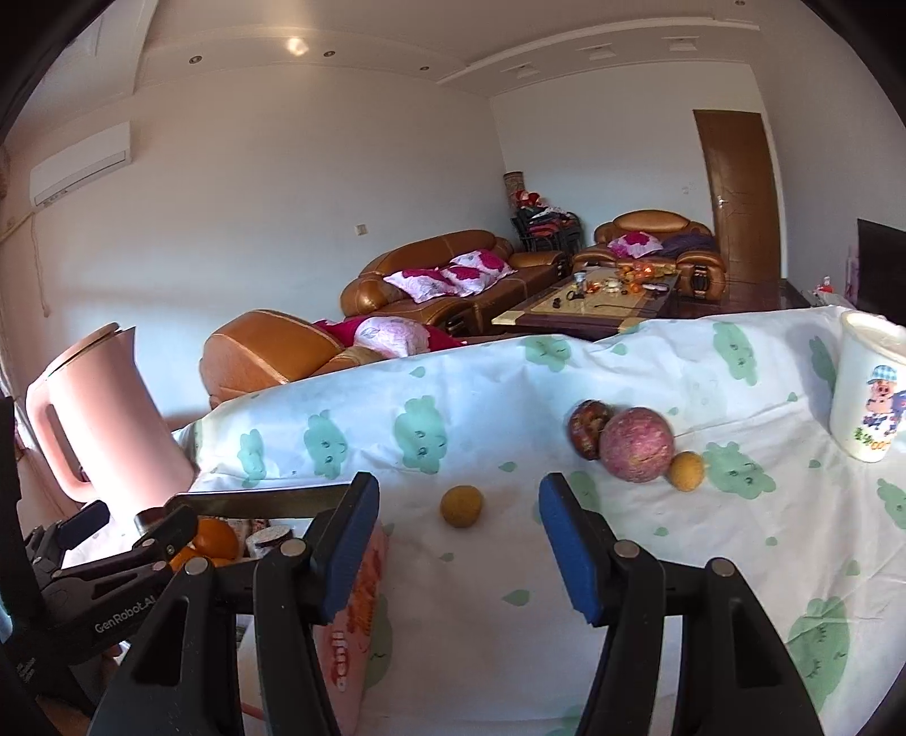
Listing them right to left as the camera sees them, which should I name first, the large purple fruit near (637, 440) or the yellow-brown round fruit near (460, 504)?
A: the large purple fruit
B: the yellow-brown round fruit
A

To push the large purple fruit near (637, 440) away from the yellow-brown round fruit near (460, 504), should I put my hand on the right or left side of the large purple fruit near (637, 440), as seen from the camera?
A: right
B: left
B

